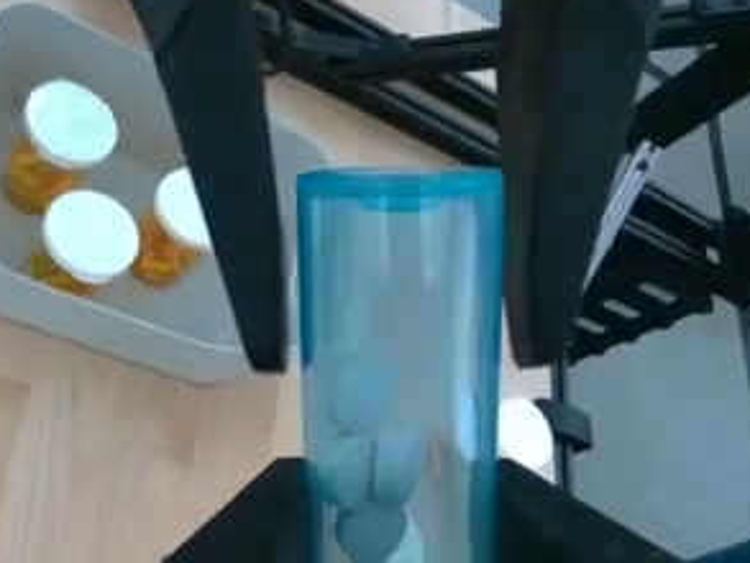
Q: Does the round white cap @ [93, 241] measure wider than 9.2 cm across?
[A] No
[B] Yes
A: [A]
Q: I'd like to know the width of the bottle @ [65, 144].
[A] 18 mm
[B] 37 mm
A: [B]
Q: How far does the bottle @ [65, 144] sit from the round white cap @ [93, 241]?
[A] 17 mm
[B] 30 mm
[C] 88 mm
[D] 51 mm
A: [D]
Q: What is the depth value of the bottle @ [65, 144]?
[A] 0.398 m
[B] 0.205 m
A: [A]
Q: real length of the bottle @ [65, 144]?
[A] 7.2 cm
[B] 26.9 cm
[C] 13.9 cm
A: [A]
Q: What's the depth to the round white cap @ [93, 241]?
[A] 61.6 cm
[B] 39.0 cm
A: [B]
